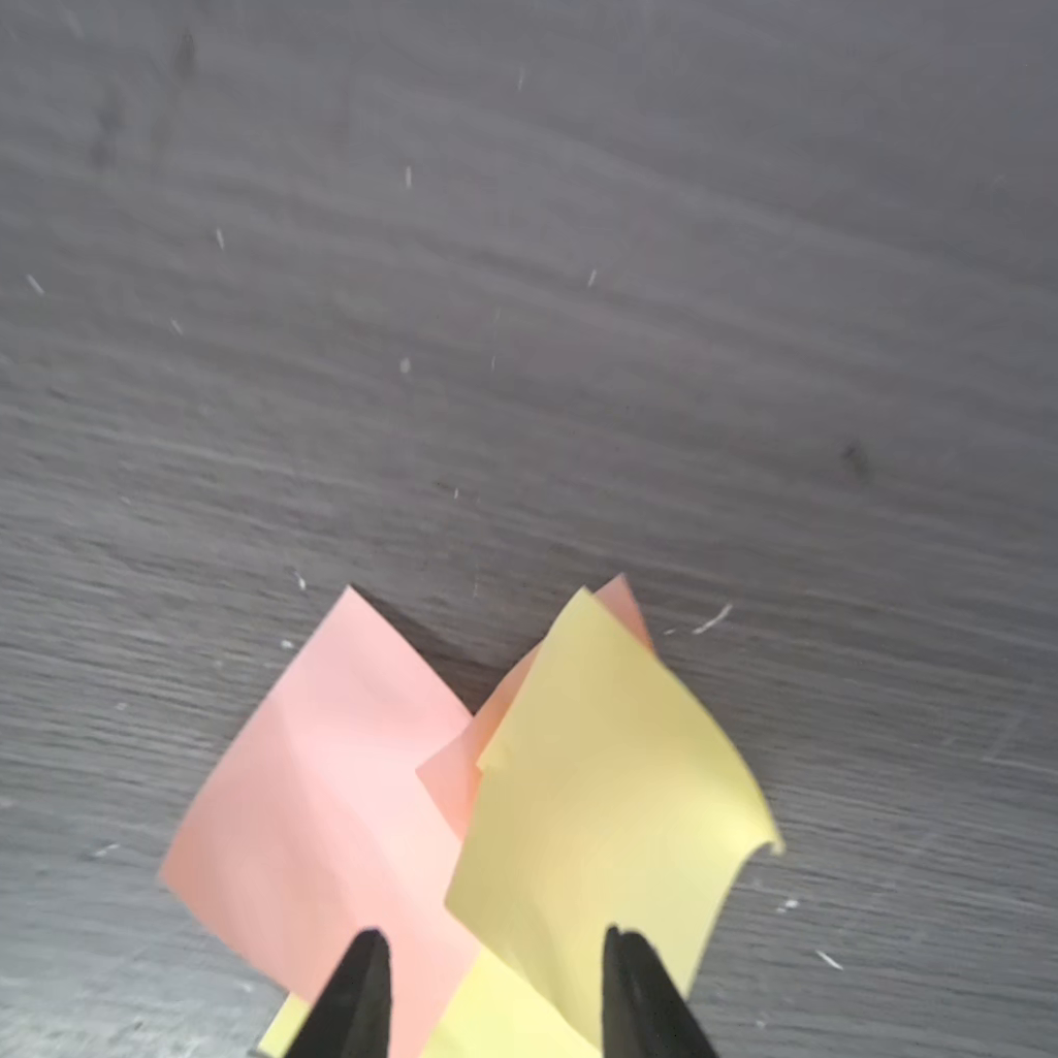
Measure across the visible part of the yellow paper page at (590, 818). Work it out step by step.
Actual size ≈ 6.8 cm
Endpoints: (496, 732), (711, 929)
Apparent size = sqrt((711 - 496)^2 + (929 - 732)^2) = 292 px
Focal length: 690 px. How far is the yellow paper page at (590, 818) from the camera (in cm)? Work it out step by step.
Depth = focal length * actual size / apparent size = 690 * 6.8 / 292 = 16.1 cm
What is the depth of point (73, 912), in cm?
15.9
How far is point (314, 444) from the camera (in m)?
0.175
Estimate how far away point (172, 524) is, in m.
0.168
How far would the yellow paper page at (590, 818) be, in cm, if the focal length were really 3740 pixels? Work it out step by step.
Depth = focal length * actual size / apparent size = 3740 * 6.8 / 292 = 87.1 cm
